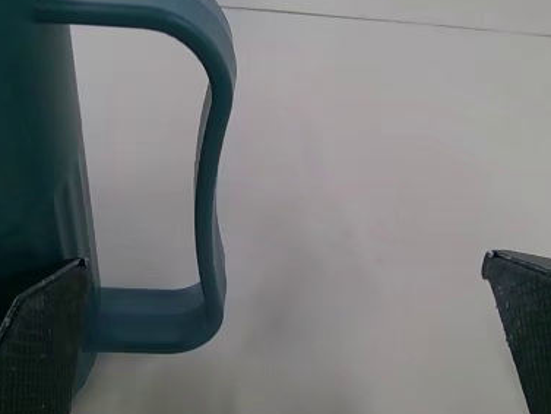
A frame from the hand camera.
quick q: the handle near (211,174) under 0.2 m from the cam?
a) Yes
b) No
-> a) Yes
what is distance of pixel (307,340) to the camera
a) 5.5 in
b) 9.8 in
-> a) 5.5 in
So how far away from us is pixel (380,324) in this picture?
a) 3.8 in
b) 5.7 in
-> b) 5.7 in
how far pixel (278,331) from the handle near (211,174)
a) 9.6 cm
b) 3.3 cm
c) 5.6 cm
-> c) 5.6 cm
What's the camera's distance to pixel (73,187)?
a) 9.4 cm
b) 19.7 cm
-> a) 9.4 cm
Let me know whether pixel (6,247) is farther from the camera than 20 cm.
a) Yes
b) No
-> b) No
